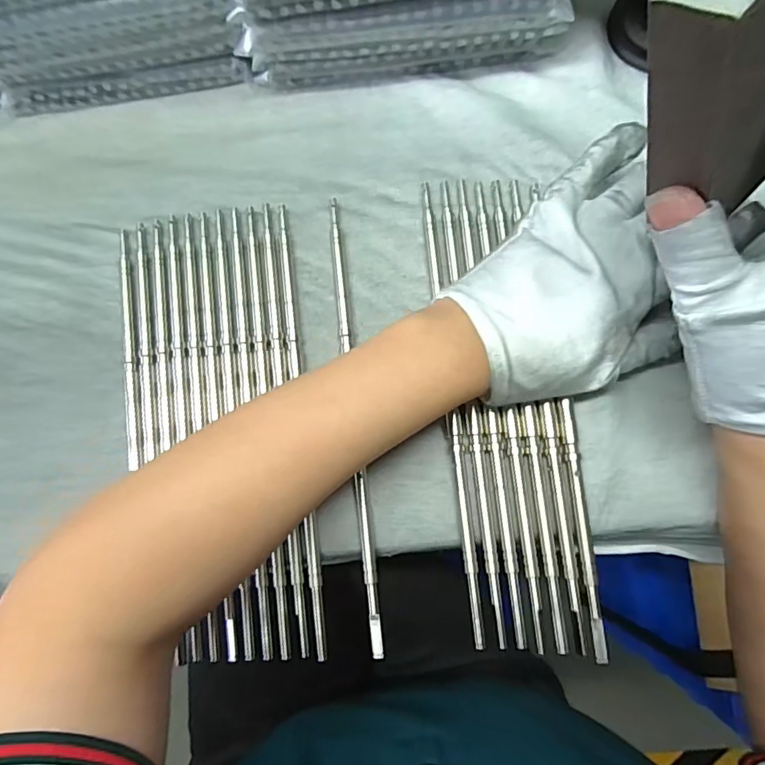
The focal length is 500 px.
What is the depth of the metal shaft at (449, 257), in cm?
28.1
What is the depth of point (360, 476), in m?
0.281
